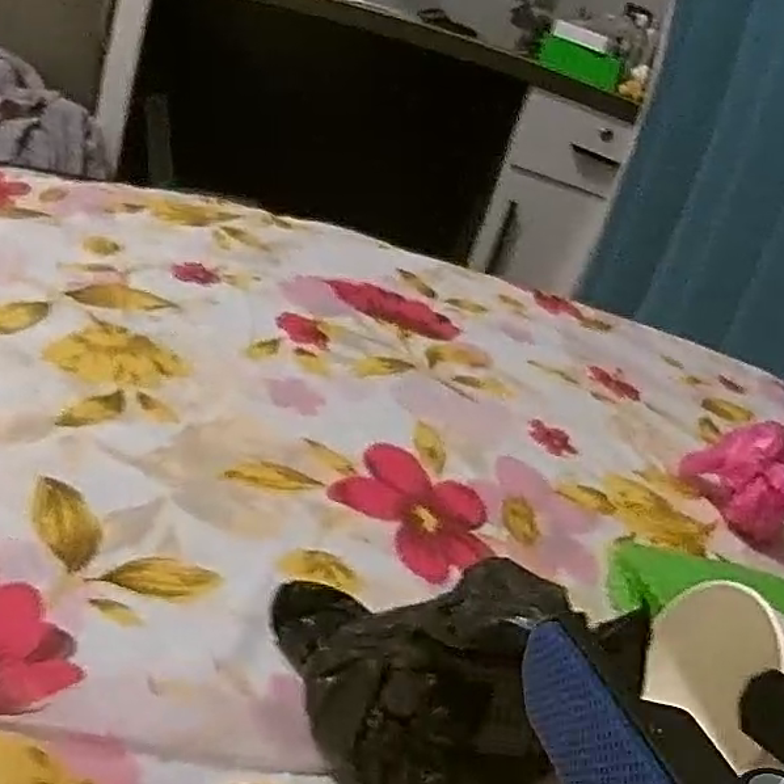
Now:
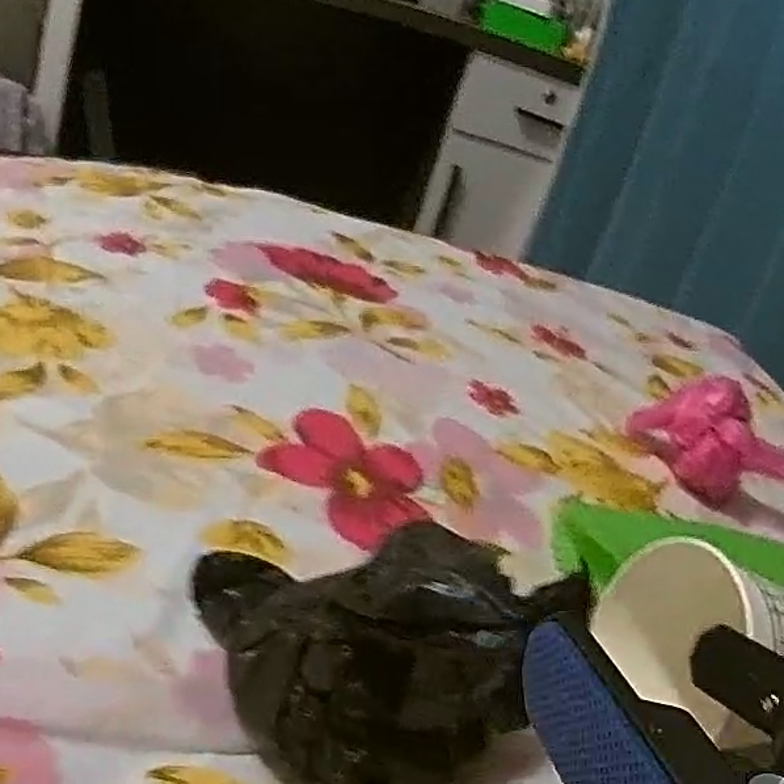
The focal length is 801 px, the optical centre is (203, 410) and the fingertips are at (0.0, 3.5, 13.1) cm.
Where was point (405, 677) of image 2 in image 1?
[486, 704]
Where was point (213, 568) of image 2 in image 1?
[292, 596]
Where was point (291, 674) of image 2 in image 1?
[370, 699]
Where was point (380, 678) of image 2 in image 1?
[463, 705]
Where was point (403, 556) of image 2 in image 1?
[486, 590]
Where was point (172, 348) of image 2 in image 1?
[246, 379]
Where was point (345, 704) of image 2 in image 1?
[428, 729]
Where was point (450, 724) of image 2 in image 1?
[518, 750]
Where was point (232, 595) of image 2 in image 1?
[308, 623]
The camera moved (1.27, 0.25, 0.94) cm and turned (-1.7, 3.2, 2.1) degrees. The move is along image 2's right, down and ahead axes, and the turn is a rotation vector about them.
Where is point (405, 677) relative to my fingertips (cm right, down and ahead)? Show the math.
In image 1: (486, 704)
Lens distortion: too large to triangulate
Estimated depth ≈ 15.2 cm
Right of the camera ≈ 4.1 cm
Down from the camera ≈ 5.4 cm
From the fingertips = (right, down, depth) − fingertips = (4.1, 5.4, 15.2) − (0.0, 3.5, 13.1) = (4.1, 1.9, 2.1) cm
Between the fingers? no
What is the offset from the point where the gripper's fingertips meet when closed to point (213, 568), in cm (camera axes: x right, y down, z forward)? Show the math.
In image 1: (292, 596)
Lens distortion: small
Without the rotation = (292, 596) rotated by (1.7, -3.2, -2.1) degrees = (253, 568)
Parallax in x = 253 − 213 = 40 px
Pixels from centre = 253 − 203 = 50 px
Depth = (focal length × move right − pixels from centre × move ahead) ÷ parallax = (801 × 1.27 − 50 × 0.94) ÷ 40 = (1017.27 − 47) ÷ 40 = 970.27 ÷ 40 = 24.3 cm
Right of the camera = (x − centre x) × depth ÷ focal length = (213 − 203) × 24.3 ÷ 801 = 0.3 cm
Down from the camera = (y − centre y) × depth ÷ focal length = (568 − 410) × 24.3 ÷ 801 = 4.8 cm
From the fingertips = (right, down, depth) − fingertips = (0.3, 4.8, 24.3) − (0.0, 3.5, 13.1) = (0.3, 1.3, 11.2) cm
Between the fingers? no
